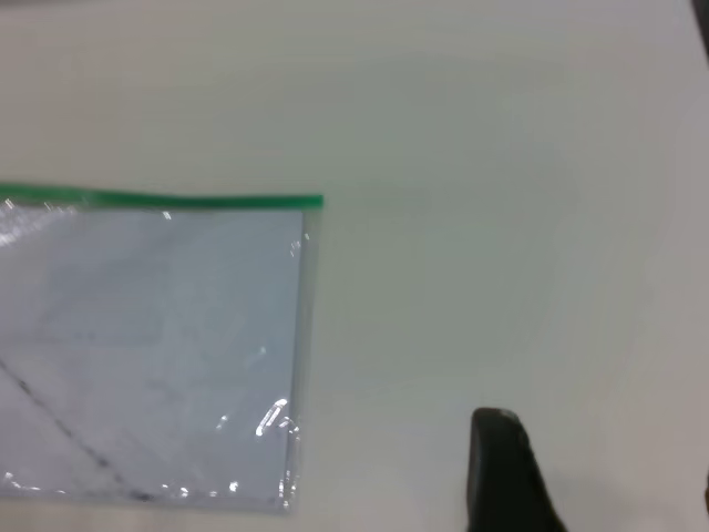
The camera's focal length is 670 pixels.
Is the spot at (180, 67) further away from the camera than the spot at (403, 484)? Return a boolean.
True

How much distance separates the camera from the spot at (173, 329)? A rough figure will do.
0.50 m

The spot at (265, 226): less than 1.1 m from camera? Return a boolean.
True

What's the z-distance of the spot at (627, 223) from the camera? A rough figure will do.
0.50 m

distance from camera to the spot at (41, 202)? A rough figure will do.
0.55 m

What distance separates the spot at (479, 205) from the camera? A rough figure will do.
0.52 m

